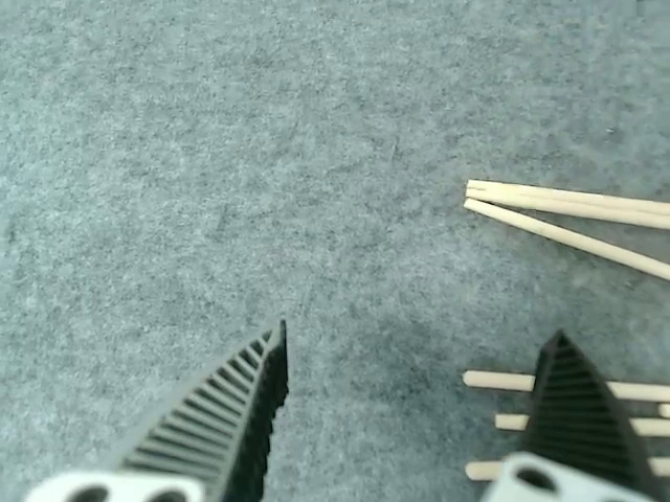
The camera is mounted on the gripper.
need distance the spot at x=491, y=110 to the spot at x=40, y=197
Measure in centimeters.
20.0 cm

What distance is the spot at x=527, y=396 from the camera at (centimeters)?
16.1 cm

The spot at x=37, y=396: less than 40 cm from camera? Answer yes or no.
yes

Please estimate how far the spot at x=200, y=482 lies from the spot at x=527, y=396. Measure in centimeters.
12.3 cm

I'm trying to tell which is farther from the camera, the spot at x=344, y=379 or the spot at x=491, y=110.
the spot at x=491, y=110

